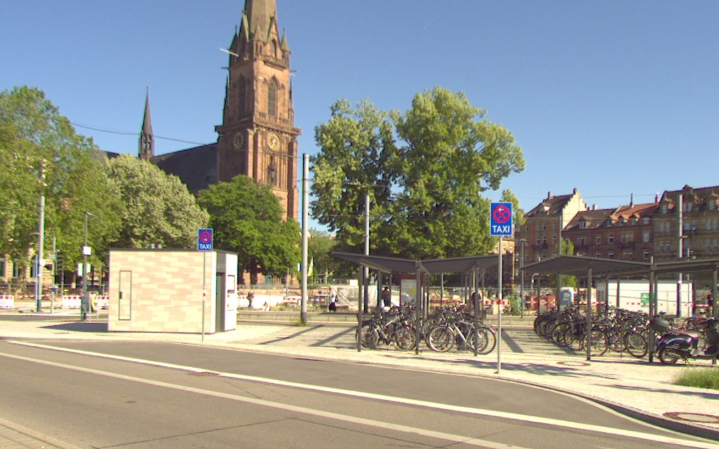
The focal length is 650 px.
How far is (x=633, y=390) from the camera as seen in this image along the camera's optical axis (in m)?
10.4

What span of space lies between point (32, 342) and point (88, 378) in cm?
959

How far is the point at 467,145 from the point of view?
63.1 m

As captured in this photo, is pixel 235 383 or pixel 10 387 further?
pixel 235 383

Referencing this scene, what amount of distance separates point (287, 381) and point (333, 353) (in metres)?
5.13

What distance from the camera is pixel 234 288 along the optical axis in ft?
80.6

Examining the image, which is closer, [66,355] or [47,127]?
[66,355]

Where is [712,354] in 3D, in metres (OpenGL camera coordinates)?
(8.25, -2.95, -14.83)

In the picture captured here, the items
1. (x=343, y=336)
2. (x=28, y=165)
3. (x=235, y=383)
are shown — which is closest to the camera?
(x=235, y=383)

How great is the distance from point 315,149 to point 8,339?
146ft

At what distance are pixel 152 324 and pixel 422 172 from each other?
40.3 metres

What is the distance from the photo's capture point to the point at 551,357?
16444 millimetres

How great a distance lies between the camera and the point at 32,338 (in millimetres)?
20074

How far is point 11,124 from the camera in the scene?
6296 cm

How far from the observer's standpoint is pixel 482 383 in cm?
1089

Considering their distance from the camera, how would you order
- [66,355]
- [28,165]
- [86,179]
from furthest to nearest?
1. [86,179]
2. [28,165]
3. [66,355]

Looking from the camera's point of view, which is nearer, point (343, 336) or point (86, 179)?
point (343, 336)

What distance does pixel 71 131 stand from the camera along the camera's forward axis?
66.5 m

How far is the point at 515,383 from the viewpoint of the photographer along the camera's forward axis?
11.0 m

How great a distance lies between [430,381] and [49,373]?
697cm

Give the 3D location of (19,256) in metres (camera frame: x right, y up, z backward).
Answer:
(-32.68, -3.05, -63.07)

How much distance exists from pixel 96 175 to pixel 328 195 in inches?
960

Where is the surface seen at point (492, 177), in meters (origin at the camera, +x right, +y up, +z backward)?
(12.28, 4.20, -60.09)
